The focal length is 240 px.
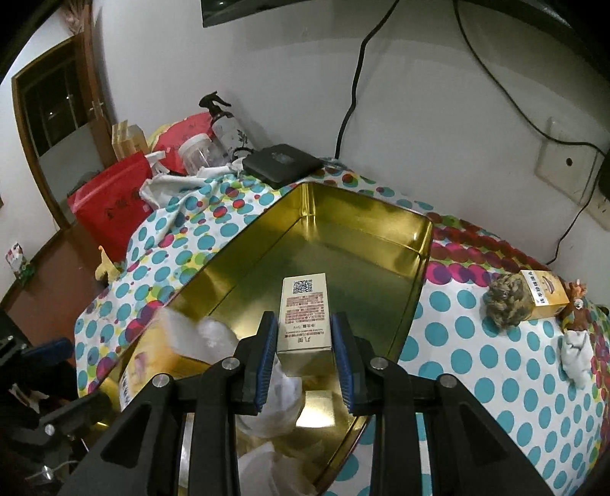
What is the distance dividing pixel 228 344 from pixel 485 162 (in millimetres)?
350

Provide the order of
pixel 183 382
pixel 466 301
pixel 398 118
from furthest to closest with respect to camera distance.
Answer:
1. pixel 398 118
2. pixel 466 301
3. pixel 183 382

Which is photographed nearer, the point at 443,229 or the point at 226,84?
the point at 443,229

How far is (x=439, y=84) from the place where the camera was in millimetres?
196

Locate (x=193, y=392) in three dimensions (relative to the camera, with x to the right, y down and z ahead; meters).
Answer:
(-0.038, 0.046, 0.065)

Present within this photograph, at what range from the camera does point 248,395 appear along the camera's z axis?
63mm

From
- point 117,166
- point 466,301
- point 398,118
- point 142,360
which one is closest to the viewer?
point 142,360

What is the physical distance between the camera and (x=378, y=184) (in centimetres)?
34.7

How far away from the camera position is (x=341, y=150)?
36.4 cm

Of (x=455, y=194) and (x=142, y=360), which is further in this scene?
(x=455, y=194)

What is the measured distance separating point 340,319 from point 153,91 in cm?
101.9

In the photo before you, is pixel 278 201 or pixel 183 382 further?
pixel 278 201

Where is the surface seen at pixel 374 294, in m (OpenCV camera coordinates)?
(0.065, 0.033, 0.211)

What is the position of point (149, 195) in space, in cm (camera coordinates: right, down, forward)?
(-27.9, -11.4, 34.6)

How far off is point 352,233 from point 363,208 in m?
0.034

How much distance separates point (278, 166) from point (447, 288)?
0.303 m

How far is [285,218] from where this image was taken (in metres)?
0.256

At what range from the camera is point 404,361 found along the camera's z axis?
0.167m

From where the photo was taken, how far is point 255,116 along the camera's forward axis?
42.2 cm

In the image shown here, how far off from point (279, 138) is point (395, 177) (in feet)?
0.805

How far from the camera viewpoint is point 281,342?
10.2 centimetres

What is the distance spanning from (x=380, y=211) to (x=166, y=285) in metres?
0.249

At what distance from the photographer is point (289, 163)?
0.367 metres
